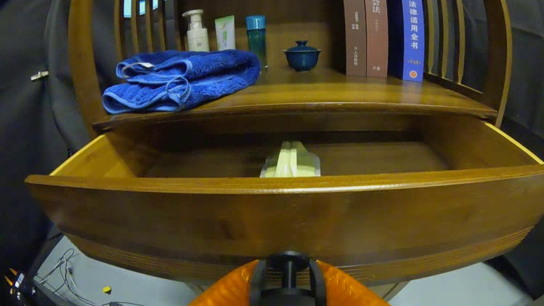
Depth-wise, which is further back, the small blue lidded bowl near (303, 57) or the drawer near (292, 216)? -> small blue lidded bowl
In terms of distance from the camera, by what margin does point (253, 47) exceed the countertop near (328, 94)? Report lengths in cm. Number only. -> 17.6
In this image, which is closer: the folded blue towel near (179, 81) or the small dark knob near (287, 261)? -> small dark knob
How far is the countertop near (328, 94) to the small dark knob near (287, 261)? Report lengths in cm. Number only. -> 20.5
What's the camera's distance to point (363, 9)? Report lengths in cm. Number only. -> 30.4
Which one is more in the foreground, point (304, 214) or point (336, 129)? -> point (304, 214)
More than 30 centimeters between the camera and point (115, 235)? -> nope
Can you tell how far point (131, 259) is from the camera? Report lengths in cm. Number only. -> 15.2
